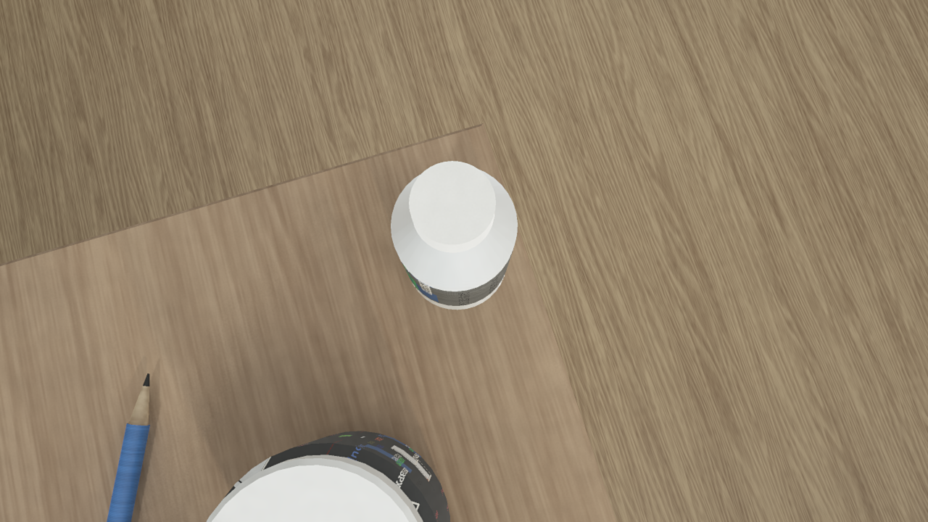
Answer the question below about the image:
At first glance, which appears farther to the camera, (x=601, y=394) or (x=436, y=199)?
(x=601, y=394)

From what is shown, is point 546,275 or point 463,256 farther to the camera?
point 546,275

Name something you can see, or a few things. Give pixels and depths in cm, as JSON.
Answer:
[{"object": "bottle", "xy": [454, 234], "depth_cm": 22.1}]

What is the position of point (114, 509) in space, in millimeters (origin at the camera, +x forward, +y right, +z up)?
(291, -157, -111)

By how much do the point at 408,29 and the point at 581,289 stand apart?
59.8 centimetres

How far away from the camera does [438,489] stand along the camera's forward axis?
0.909 ft

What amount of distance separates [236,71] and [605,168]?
72.1 centimetres

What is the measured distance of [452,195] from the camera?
0.224m

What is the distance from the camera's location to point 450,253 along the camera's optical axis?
23.5 cm

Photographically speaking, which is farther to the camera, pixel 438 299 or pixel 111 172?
pixel 111 172

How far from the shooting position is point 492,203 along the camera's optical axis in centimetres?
22.3

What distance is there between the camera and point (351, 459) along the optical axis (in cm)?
22.8

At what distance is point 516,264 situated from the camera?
322 millimetres

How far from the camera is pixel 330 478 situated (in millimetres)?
211

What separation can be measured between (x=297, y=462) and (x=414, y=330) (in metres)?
0.112

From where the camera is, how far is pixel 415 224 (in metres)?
0.222

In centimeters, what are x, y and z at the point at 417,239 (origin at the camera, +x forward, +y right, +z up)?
(23.8, -1.7, 0.8)

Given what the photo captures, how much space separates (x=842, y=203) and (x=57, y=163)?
4.744 feet
